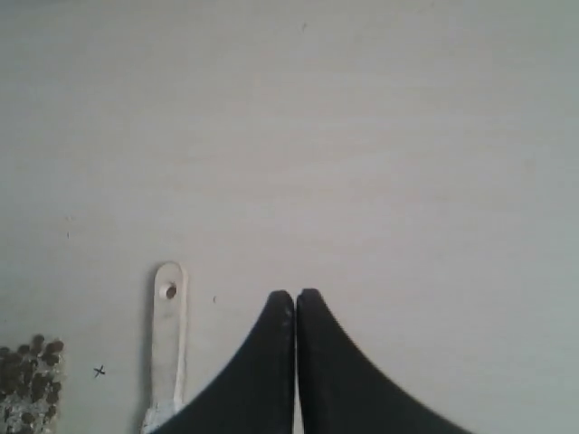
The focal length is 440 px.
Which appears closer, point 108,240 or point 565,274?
point 565,274

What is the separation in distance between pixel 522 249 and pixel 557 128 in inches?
3.62

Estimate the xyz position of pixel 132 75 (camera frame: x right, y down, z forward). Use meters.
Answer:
(-0.144, -0.115, 0.416)

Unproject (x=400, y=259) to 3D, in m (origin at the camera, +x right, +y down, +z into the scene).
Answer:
(0.078, 0.041, 0.309)

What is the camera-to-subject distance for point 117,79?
41.9 centimetres

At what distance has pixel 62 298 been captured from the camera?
1.167 feet

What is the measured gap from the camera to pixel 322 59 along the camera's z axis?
0.376 metres

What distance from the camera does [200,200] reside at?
360 mm

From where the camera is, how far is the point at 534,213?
0.987ft

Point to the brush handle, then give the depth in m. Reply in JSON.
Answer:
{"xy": [169, 335], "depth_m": 0.326}

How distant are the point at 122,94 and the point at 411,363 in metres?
0.331

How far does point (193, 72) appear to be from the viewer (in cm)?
40.2

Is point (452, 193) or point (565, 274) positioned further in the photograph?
point (452, 193)

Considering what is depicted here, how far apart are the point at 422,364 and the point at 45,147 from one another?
0.365 meters

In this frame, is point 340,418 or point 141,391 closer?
point 340,418

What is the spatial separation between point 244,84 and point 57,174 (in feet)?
0.605

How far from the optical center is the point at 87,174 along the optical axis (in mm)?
392

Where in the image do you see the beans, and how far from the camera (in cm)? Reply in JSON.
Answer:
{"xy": [29, 371], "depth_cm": 33.7}

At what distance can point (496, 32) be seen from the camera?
0.348 metres
